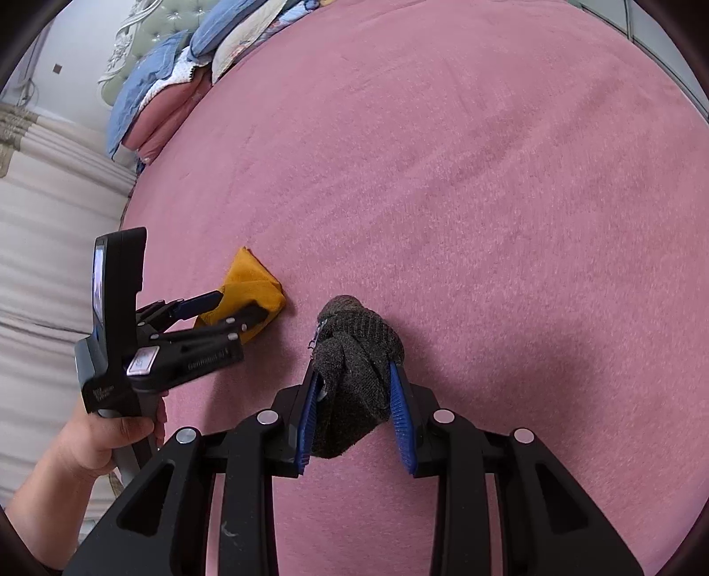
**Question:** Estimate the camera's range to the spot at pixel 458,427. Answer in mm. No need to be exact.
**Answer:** 72 mm or so.

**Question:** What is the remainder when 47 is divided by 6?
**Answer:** 5

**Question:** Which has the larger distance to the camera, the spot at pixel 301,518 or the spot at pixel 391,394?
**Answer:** I think the spot at pixel 301,518.

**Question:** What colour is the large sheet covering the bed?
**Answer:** The large sheet is pink.

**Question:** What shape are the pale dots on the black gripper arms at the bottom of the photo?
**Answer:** Round, like small circles

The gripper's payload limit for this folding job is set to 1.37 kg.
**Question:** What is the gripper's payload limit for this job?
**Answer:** 1.37 kg

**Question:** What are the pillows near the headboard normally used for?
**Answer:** They are used to support the head while someone sleeps or rests.

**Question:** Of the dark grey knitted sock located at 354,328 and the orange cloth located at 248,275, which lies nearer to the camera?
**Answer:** The dark grey knitted sock is the nearer one.

